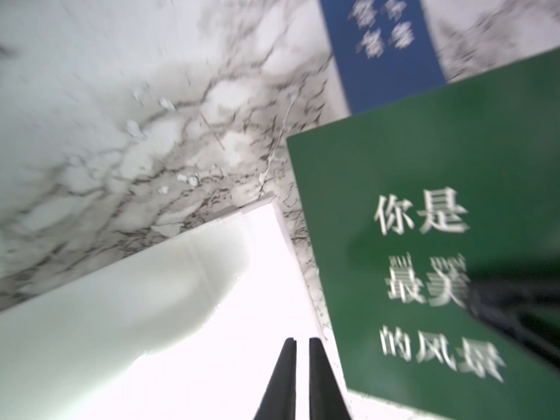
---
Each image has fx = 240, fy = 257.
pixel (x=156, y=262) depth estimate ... 11.7 centimeters
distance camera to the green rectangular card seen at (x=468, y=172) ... 7.2 centimeters
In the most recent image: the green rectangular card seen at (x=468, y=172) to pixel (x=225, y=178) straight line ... 10.5 centimeters
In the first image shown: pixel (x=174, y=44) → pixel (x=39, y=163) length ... 7.3 centimeters
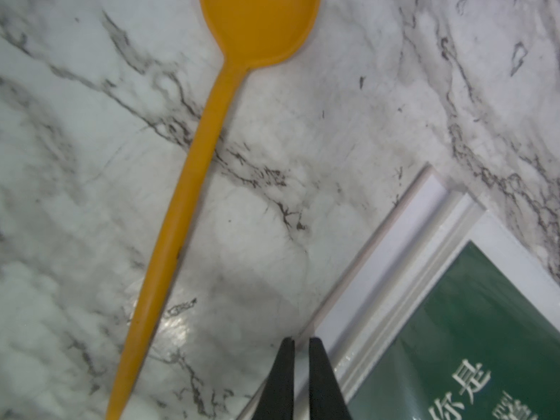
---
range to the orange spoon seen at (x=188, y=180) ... 8.3 centimeters
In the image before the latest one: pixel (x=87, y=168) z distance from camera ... 10.9 centimeters
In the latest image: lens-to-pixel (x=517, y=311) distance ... 10.1 centimeters
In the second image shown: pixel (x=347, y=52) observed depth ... 9.5 centimeters
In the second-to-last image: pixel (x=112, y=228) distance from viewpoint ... 11.4 centimeters
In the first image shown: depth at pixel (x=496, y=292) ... 7.0 centimeters
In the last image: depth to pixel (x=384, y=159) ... 9.9 centimeters
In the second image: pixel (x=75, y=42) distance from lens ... 8.4 centimeters
